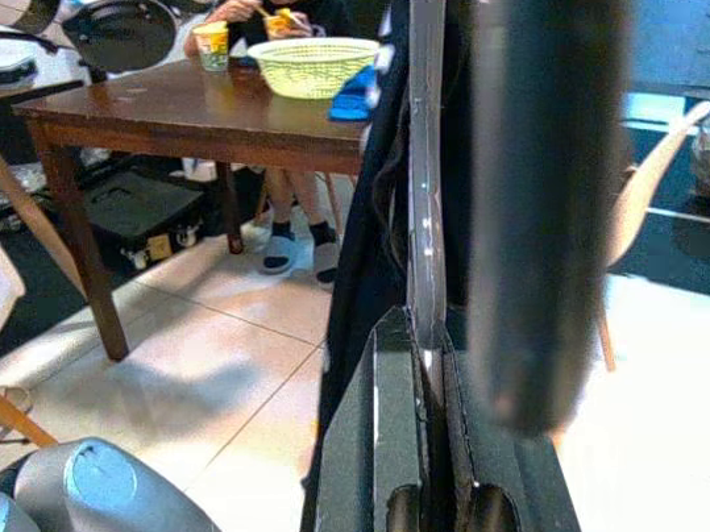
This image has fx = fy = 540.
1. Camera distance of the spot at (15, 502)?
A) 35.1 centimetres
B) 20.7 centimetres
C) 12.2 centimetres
A)
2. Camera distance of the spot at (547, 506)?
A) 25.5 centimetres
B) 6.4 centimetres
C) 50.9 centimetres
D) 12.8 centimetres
B)
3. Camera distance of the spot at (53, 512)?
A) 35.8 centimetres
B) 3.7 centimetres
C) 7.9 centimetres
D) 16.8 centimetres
A)
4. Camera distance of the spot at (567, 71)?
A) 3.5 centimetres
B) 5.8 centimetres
B)
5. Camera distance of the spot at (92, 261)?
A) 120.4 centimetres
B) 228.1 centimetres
A)
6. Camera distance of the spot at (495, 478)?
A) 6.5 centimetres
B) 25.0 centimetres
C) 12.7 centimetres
A)
